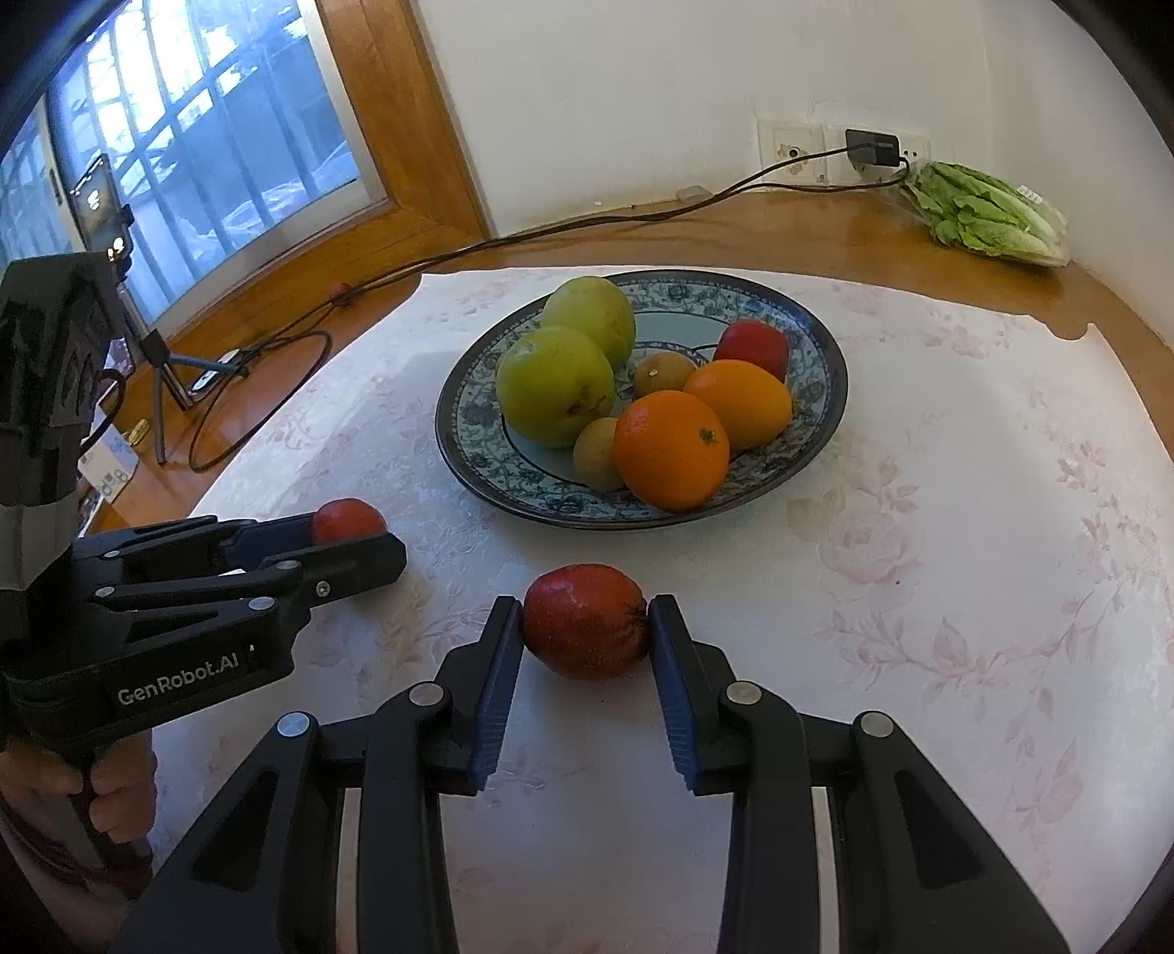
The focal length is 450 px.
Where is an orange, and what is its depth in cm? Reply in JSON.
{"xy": [670, 445], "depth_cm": 12.3}
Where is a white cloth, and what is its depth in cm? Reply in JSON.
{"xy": [963, 571], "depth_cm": 10.8}
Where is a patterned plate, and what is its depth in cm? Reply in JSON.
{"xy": [682, 310], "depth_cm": 22.6}
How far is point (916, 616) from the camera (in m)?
0.106
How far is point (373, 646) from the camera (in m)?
0.141
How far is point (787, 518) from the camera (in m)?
0.140
